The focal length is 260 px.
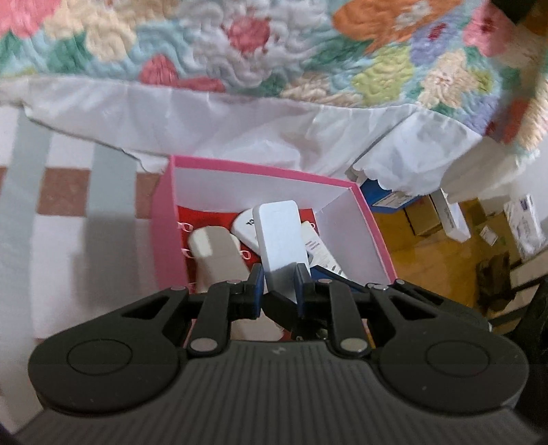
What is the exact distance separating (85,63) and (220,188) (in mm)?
226

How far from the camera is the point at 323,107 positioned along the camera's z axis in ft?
1.12

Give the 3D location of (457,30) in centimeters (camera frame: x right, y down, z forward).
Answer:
(33.0, -33.0, 28.6)

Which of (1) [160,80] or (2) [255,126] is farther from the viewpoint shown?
(2) [255,126]

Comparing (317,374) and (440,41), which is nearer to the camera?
(317,374)

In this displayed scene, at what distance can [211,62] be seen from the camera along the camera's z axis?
0.23 m

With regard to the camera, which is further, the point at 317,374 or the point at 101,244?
the point at 101,244

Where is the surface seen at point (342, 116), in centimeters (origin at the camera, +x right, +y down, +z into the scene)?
(10.1, -14.5, 36.3)

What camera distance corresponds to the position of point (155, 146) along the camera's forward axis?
29.8 centimetres

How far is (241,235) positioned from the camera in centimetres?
32.2

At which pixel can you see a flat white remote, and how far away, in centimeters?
(279,236), 16.0 centimeters

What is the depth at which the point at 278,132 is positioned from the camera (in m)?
0.38

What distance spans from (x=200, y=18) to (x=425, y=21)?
0.26 metres

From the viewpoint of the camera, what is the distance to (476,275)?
1.00 m

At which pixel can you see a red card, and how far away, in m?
[205, 219], 0.313 m

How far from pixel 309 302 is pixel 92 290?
0.767ft

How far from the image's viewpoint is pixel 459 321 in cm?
6.0

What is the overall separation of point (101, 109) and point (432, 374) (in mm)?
349

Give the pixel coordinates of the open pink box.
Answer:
(164, 212)

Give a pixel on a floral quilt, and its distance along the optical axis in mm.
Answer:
[274,45], 214 mm

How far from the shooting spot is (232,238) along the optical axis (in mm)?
309
